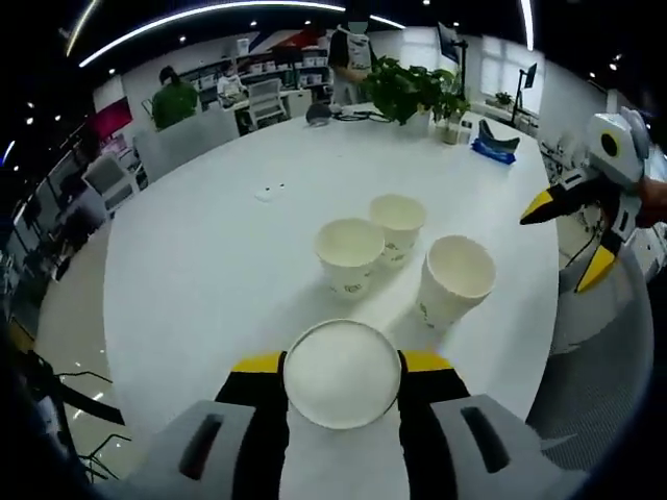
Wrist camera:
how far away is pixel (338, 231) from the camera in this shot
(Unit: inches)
It's 9.5 inches away.
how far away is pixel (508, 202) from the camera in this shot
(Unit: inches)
It's 16.5 inches away.
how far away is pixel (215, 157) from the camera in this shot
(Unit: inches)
It's 28.0 inches away.
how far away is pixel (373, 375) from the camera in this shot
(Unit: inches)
It's 3.3 inches away.
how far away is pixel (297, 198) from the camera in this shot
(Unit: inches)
It's 17.5 inches away.
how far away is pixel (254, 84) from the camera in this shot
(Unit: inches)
It's 80.5 inches away.
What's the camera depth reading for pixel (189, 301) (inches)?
Estimated at 11.1 inches.
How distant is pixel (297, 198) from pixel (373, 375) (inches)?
It's about 16.1 inches.
